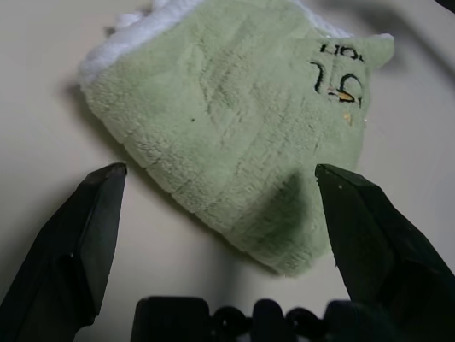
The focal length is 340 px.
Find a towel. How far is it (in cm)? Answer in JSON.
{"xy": [230, 90], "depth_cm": 14.8}
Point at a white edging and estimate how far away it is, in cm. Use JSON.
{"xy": [161, 19], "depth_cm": 15.6}
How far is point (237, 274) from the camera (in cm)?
14.3
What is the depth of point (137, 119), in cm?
13.1
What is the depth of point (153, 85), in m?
0.14
